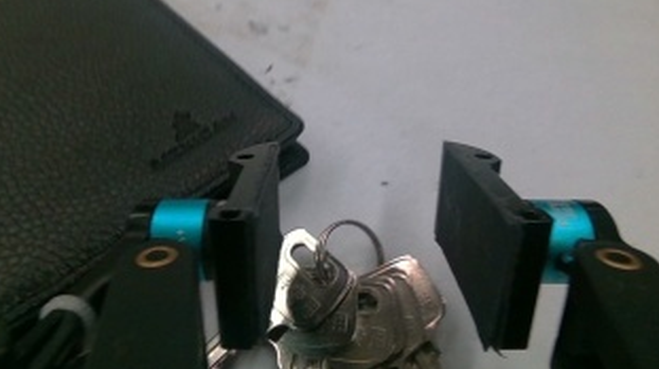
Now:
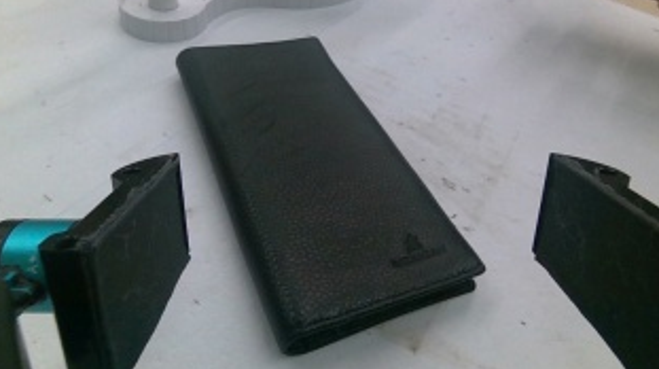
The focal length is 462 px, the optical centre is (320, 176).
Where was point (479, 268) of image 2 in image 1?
[294, 127]
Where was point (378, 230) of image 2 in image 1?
[123, 122]
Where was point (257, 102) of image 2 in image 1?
out of view
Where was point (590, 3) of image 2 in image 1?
out of view
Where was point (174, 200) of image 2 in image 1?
on the gripper
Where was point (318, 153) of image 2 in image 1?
[23, 39]
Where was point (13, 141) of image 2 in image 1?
out of view
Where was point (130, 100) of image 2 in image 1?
out of view
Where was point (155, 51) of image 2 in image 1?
out of view
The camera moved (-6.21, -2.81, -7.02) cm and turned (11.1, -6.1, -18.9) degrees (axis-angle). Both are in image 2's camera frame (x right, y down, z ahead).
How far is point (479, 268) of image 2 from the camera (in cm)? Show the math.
Match in image 1: (294, 127)
Lens distortion: small
Corrected for the turn = (294, 127) rotated by (-11.1, 6.1, 18.9) degrees = (345, 218)
Shift in x = 345 - 479 = -134 px
Pixels from centre = 345 - 320 = 25 px
Depth = (focal length · move right - pixels from centre · move ahead) / shift = (462 · (-6.21) - 25 · (-7.02)) / (-134) = (-2869.02 - (-175.5)) / (-134) = -2693.52 / (-134) = 20.1 cm
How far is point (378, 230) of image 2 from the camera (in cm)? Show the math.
Match in image 1: (123, 122)
Lens distortion: small
Corrected for the turn = (123, 122) rotated by (-11.1, 6.1, 18.9) degrees = (193, 161)
Shift in x = 193 - 378 = -185 px
Pixels from centre = 193 - 320 = -127 px
Depth = (focal length · move right - pixels from centre · move ahead) / shift = (462 · (-6.21) - (-127) · (-7.02)) / (-185) = (-2869.02 - 891.54) / (-185) = -3760.56 / (-185) = 20.3 cm
